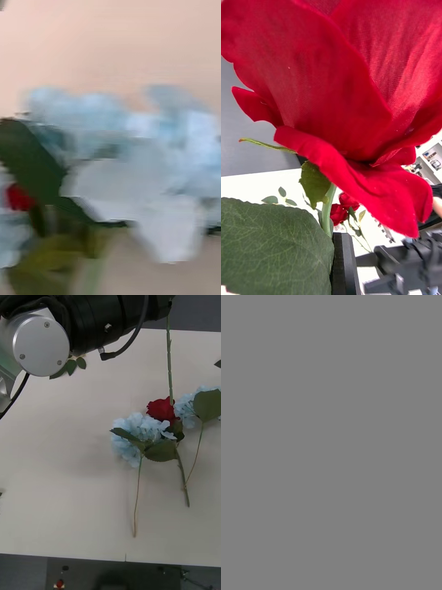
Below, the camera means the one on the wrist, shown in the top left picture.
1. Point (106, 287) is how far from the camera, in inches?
12.8
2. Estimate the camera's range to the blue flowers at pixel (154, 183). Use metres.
0.193
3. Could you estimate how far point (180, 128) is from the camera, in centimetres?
22.4
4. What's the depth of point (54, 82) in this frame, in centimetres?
43.6
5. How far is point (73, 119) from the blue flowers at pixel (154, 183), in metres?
0.056
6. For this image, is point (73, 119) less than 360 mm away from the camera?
Yes
